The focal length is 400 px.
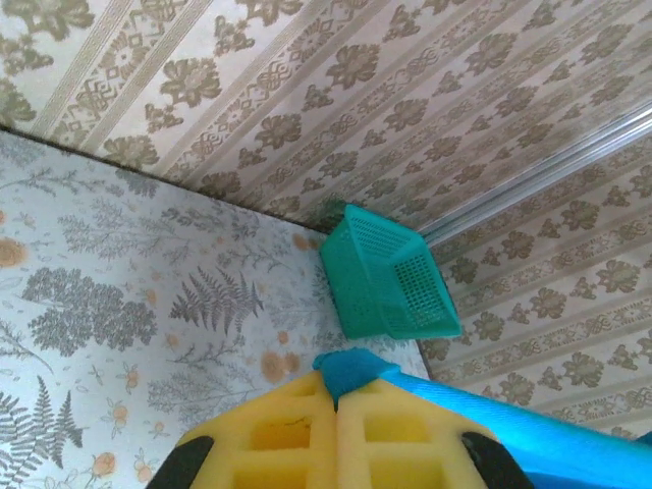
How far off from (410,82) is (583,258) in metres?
0.545

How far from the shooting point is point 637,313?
735 mm

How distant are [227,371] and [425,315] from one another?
56.3 cm

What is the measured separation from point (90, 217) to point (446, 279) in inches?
30.56

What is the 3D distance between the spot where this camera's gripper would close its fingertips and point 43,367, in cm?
36.4

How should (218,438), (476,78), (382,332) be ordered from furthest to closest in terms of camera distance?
(382,332) → (476,78) → (218,438)

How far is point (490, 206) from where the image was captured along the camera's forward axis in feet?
3.014

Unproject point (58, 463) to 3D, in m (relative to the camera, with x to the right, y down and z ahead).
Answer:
(-0.222, 0.178, 0.322)

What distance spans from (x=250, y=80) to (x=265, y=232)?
0.917 feet

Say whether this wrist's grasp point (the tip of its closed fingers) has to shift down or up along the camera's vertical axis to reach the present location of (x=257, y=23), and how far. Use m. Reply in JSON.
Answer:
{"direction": "up", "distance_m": 0.261}

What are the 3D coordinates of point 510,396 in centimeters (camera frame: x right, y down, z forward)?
(38.6, 32.3, 83.8)

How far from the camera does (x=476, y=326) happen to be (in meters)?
0.909

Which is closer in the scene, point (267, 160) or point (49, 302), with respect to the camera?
point (49, 302)

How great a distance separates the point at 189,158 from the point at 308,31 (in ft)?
0.770

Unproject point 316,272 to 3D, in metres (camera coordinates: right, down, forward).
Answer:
(-0.025, 0.051, 0.746)

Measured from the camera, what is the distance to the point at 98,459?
344 millimetres

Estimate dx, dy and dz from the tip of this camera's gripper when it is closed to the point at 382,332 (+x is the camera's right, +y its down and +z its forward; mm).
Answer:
(85, 108, 554)

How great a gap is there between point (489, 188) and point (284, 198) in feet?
1.605

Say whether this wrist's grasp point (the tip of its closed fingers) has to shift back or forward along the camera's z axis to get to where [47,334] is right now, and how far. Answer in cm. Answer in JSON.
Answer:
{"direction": "forward", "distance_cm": 26.4}

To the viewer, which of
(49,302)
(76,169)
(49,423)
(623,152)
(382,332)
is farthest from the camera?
(623,152)

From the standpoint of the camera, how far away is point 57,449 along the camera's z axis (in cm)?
32.5

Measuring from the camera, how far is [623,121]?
0.773 meters

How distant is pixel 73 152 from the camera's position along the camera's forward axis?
474mm

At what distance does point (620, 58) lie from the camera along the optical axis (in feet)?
2.016

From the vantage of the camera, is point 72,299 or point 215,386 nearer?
point 72,299

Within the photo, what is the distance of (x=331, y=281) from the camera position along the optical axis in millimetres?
750

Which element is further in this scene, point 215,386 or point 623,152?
point 623,152
